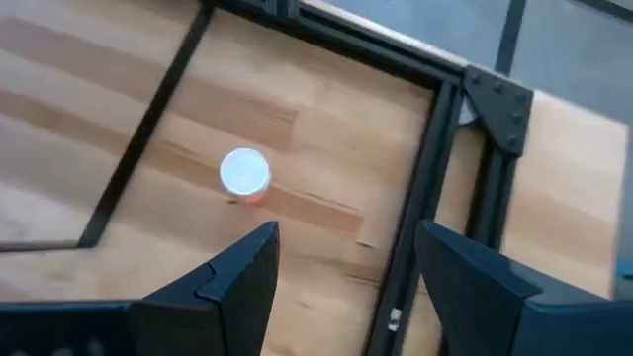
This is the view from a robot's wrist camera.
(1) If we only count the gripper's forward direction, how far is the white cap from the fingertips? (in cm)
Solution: 7.4
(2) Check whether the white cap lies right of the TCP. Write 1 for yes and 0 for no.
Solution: 0
